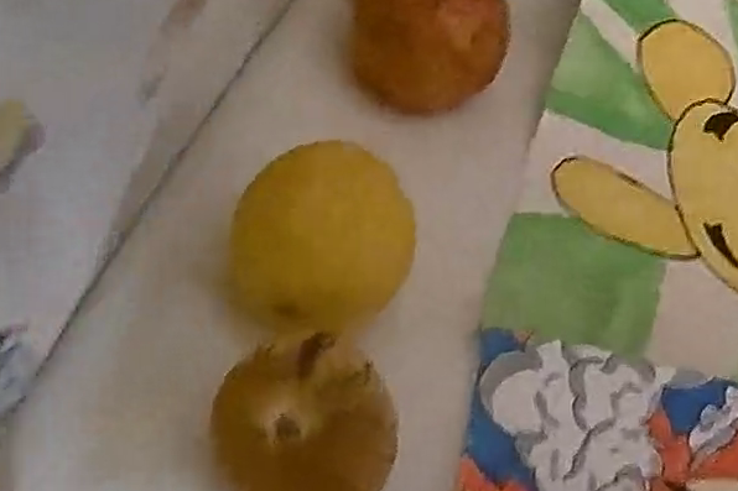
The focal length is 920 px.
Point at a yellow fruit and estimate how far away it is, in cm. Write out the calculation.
Location: (325, 233)
Endpoints: (230, 235), (414, 235)
Apparent size = 414 − 230 = 184 px
Physical size ≈ 5.4 cm
Depth = focal length × physical size ÷ apparent size = 920 × 5.4 ÷ 184 = 27.0 cm
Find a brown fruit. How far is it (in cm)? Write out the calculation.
Location: (427, 43)
Endpoints: (353, 29), (508, 36)
Apparent size = √((508 − 353)² + (36 − 29)²) = 155 px
Physical size ≈ 6.0 cm
Depth = focal length × physical size ÷ apparent size = 920 × 6.0 ÷ 155 = 35.6 cm
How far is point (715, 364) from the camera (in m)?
0.299
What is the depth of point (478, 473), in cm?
26.2
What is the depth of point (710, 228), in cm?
35.4
